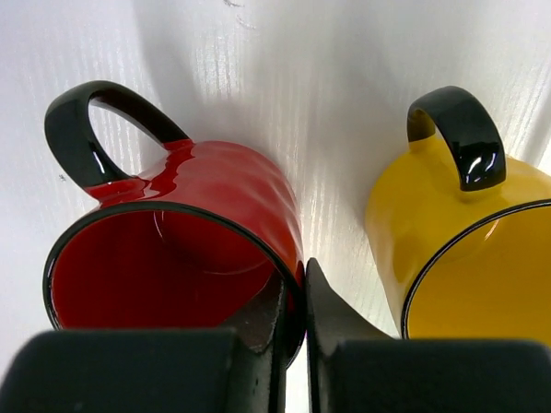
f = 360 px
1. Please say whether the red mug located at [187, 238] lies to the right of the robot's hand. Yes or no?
no
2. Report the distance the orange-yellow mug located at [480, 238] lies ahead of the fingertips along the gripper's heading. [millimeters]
approximately 44 mm
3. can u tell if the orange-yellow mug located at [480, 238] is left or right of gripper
right
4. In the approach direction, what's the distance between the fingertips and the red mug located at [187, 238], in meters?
approximately 0.03 m
